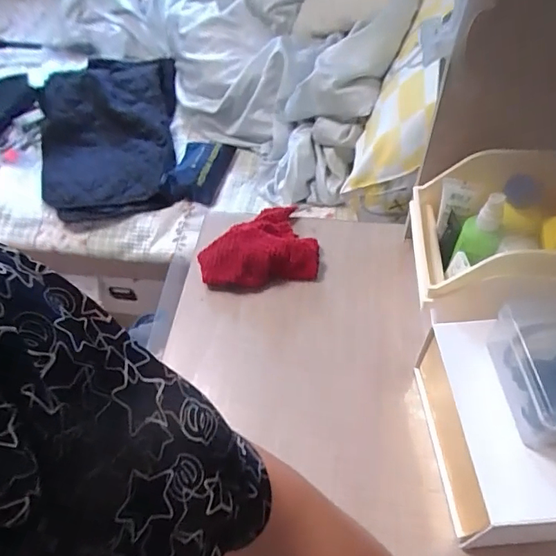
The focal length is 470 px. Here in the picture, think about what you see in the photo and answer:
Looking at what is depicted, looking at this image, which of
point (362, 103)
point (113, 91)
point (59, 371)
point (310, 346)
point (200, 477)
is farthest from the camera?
point (113, 91)

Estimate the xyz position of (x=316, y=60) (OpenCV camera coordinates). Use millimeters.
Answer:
(86, -489, 1049)

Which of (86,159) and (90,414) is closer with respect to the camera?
(90,414)

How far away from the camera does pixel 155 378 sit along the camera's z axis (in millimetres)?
230

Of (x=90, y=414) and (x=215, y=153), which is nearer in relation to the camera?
(x=90, y=414)

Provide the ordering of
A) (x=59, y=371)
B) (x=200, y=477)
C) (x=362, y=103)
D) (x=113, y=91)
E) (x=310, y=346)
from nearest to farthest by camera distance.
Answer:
(x=59, y=371), (x=200, y=477), (x=310, y=346), (x=362, y=103), (x=113, y=91)

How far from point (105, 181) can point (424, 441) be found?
1.015m

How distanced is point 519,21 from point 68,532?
20.21 inches

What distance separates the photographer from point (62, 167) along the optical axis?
123.4cm

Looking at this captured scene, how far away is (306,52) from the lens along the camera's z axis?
113.8 centimetres

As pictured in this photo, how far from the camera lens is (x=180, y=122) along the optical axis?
4.474 feet

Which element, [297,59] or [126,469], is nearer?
[126,469]

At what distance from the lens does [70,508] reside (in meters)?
0.193

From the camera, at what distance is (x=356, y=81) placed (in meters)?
1.015

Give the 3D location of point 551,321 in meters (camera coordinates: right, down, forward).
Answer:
(0.256, 0.041, 0.436)

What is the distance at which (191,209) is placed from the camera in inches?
44.54

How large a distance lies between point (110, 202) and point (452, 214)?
924mm

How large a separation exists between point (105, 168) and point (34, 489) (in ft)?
3.806

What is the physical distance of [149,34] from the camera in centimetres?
149.6

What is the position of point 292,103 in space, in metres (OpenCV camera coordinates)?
(0.036, -0.418, 1.116)

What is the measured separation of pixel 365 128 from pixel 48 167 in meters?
0.847

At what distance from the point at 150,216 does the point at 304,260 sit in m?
0.646

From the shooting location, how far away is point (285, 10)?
1.357 m
